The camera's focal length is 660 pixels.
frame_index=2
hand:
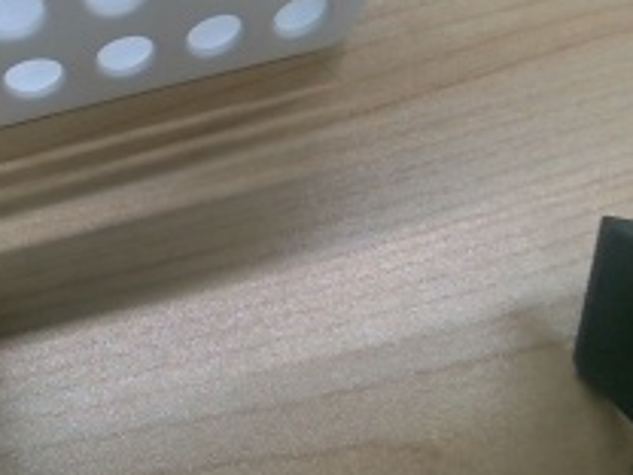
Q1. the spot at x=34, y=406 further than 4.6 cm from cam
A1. yes

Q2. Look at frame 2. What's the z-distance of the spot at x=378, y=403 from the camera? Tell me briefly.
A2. About 10.2 cm from the camera.

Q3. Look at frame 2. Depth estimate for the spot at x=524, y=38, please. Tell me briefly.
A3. Maybe 13.1 cm.

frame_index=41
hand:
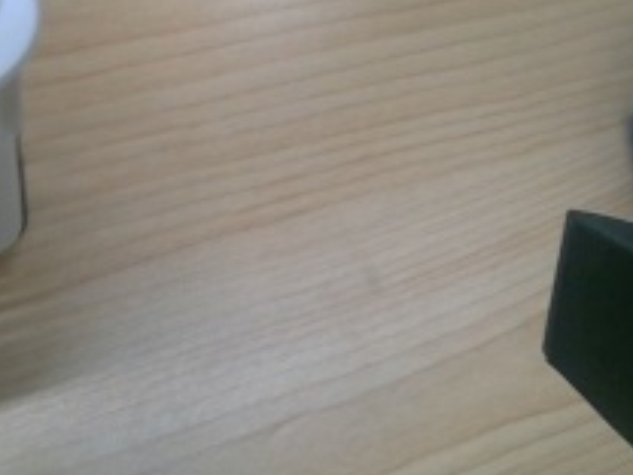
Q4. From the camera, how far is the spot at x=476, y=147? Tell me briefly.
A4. Roughly 21.1 cm.

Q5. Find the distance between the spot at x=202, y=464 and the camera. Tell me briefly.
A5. The spot at x=202, y=464 sits about 14.4 cm away.

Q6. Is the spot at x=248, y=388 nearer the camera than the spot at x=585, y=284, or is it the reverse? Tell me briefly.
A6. The spot at x=585, y=284 is nearer.

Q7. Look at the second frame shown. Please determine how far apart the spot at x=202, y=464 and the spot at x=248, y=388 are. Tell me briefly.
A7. Approximately 2.0 cm.

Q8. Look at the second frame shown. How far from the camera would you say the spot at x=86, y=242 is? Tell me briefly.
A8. The camera is 16.0 cm from the spot at x=86, y=242.

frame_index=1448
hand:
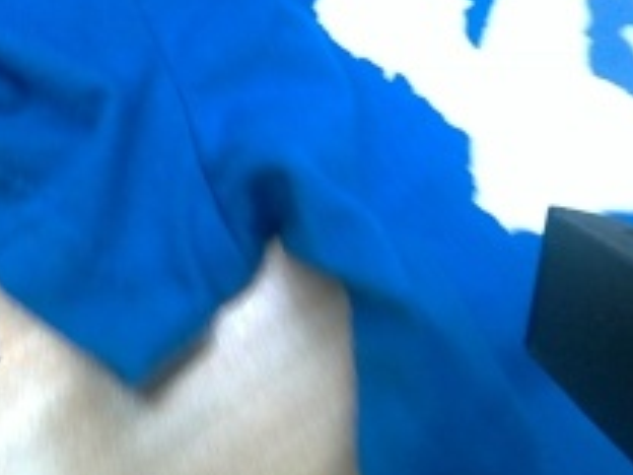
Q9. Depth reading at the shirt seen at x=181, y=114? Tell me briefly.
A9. Its depth is about 12.8 cm.

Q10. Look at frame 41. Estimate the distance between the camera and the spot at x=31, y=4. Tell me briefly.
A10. Estimated at 9.4 cm.

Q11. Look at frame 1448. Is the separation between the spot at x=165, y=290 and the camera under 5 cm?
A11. no

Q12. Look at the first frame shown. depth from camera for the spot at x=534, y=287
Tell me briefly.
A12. Roughly 11.2 cm from the viewpoint.

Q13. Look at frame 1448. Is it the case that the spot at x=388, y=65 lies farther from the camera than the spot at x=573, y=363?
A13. yes

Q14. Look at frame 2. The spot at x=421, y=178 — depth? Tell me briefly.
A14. It's 11.6 cm away.

